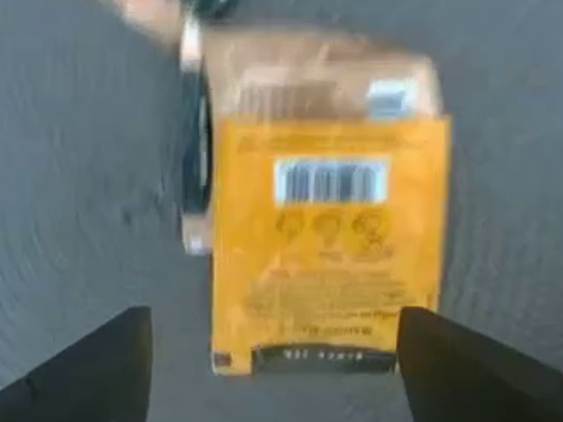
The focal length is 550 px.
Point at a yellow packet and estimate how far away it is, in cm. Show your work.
Position in the image: (329, 184)
Edges: (330, 121), (330, 370)
Size in pixels = 370 - 121 = 249 px
Actual size ≈ 7.4 cm
Depth = focal length × actual size / size in pixels = 550 × 7.4 / 249 = 16.3 cm
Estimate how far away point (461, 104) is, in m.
0.163
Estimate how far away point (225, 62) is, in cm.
15.5
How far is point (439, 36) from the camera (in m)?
0.161
